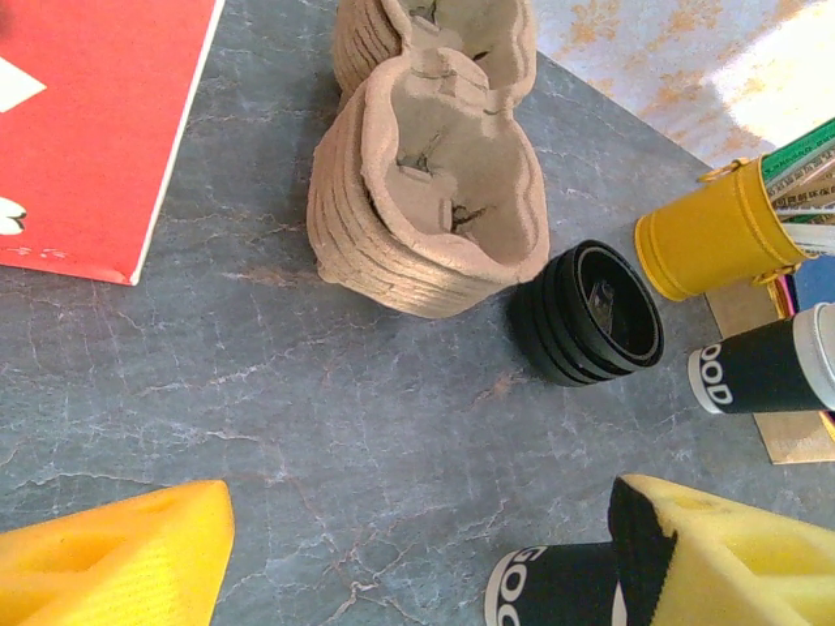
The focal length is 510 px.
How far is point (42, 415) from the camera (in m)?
0.201
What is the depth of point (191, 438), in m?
0.228
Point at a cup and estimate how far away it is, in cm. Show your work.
Pixel: (775, 368)
Opposite edges: (760, 327), (763, 412)
Apparent size = sqrt((763 - 760)^2 + (412 - 327)^2) = 85 px
Physical size: about 7.1 cm
Depth = focal length * physical size / apparent size = 510 * 7.1 / 85 = 42.6 cm
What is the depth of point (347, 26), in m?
0.271
